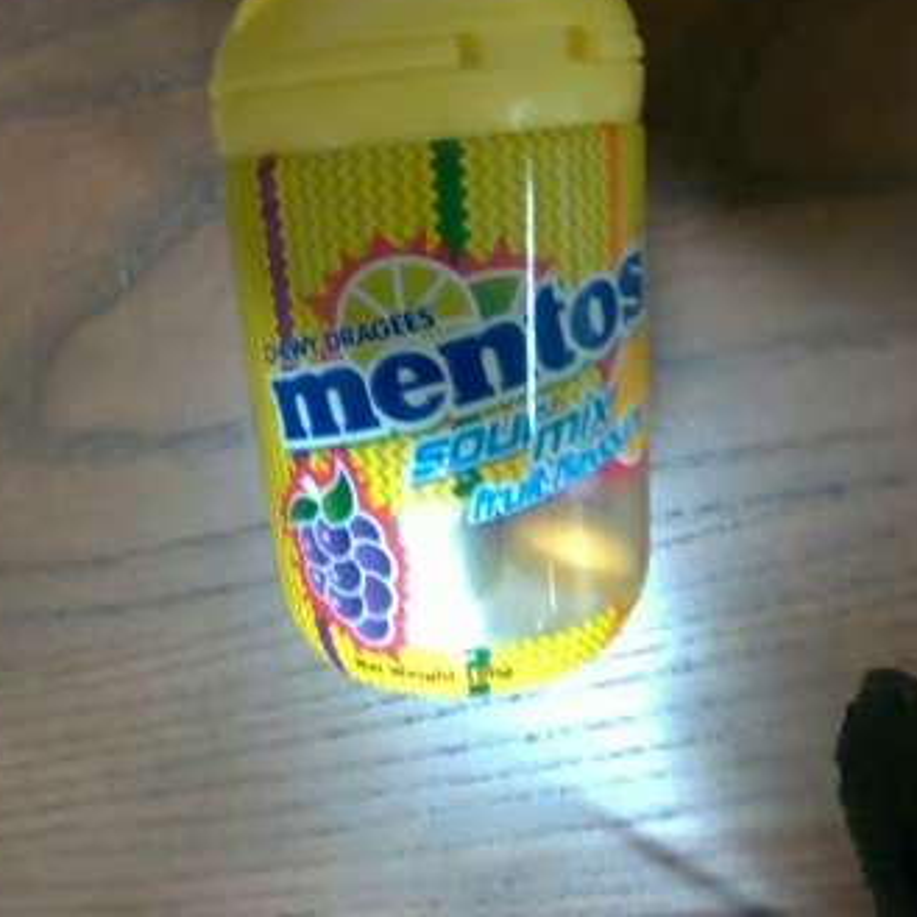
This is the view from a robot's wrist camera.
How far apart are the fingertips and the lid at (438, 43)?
3.0 inches
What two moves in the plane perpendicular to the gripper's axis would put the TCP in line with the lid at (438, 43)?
right 0.2 inches; up 2.6 inches
